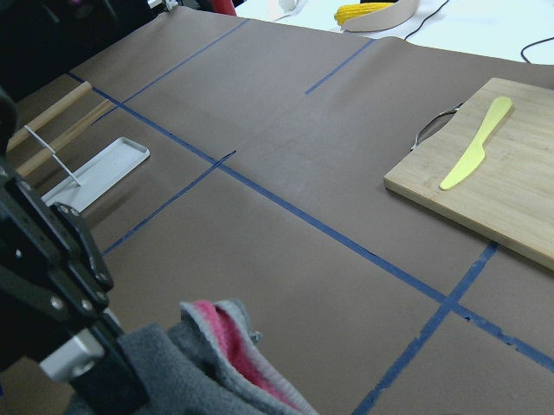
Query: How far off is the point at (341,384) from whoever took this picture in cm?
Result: 35.8
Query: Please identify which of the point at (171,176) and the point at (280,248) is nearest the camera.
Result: point at (280,248)
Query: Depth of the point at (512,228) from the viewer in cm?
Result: 39.6
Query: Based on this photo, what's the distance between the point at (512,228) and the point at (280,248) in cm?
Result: 24.9
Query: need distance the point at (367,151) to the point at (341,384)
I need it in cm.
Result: 31.6
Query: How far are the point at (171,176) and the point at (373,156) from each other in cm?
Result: 32.3
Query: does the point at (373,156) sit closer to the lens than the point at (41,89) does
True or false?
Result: True
